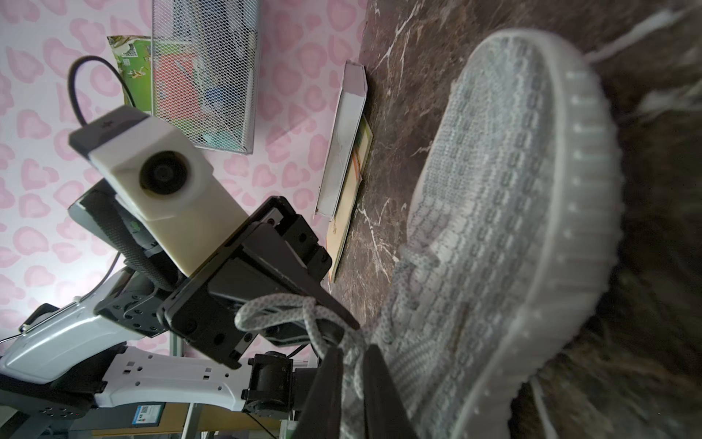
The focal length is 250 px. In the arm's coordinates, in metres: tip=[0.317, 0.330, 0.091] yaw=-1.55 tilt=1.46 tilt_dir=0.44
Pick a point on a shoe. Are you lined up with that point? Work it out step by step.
Shoe: at (501, 276)
Where the gripper would land if lowered straight down: (401, 364)
Offset right in the image ~ 0.042 m
Offset up in the image ~ 0.019 m
Image right, in the arm's axes = (cos(yaw), sin(yaw)) = (cos(-1.55), sin(-1.55)) = (0.021, -1.000)
Image up, in the arm's axes = (-sin(yaw), cos(yaw)) = (1.000, 0.021)
Move = offset right * image right + offset up * image up = 0.042 * (0.021, -1.000) + 0.019 * (1.000, 0.021) = (0.020, -0.042) m
New position = tip + move = (0.317, 0.330) + (0.020, -0.042) = (0.337, 0.288) m
Length of the move = sqrt(0.020**2 + (-0.042)**2) = 0.047 m
Lined up (within 0.02 m)? 0.047 >= 0.02, so no
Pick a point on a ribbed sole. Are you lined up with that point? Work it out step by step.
Ribbed sole: at (527, 354)
Where the gripper would land if lowered straight down: (401, 364)
Offset right in the image ~ 0.028 m
Offset up in the image ~ -0.001 m
Image right, in the arm's axes = (cos(yaw), sin(yaw)) = (cos(-1.55), sin(-1.55)) = (0.021, -1.000)
Image up, in the arm's axes = (-sin(yaw), cos(yaw)) = (1.000, 0.021)
Move = offset right * image right + offset up * image up = 0.028 * (0.021, -1.000) + (-0.001) * (1.000, 0.021) = (0.000, -0.028) m
New position = tip + move = (0.317, 0.330) + (0.000, -0.028) = (0.317, 0.302) m
Length of the move = sqrt(0.000**2 + (-0.028)**2) = 0.028 m
Lined up (within 0.02 m)? 0.028 >= 0.02, so no
